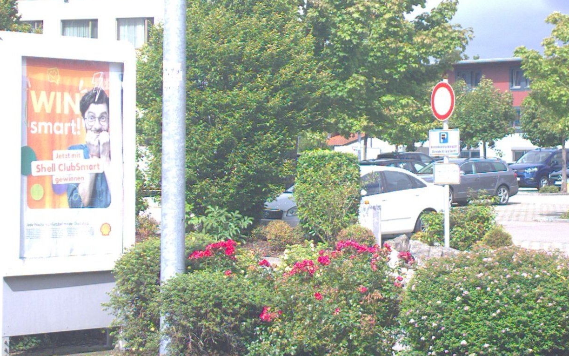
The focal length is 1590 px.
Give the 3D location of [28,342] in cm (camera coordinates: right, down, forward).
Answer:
(-225, 144, 1404)

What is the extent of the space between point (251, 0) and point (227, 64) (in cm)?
129

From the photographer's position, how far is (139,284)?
1277cm

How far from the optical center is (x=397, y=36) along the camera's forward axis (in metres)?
31.0

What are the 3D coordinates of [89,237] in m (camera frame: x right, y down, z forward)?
(-1.66, 0.50, 13.55)

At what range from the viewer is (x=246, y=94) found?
86.5 feet

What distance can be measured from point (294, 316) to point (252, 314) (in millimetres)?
333

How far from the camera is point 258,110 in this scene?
1037 inches

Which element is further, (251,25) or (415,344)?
(251,25)

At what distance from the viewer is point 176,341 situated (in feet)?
39.1

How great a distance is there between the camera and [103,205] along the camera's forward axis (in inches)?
537

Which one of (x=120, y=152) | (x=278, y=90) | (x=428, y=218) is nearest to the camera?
(x=120, y=152)

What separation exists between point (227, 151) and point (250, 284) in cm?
1471

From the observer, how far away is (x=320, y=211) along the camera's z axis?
24.9 meters

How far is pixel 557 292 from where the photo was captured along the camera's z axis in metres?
10.2

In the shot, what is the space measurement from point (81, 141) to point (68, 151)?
0.17 m

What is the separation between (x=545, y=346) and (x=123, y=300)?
189 inches

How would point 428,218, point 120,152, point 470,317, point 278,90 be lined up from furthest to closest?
1. point 428,218
2. point 278,90
3. point 120,152
4. point 470,317

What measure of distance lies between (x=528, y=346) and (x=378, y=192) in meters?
18.9

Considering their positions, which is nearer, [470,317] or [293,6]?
[470,317]

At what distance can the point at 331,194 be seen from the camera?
83.3 feet

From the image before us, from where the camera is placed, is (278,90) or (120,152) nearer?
(120,152)

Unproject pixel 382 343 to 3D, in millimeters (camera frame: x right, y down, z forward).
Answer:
(649, 1092, 10598)
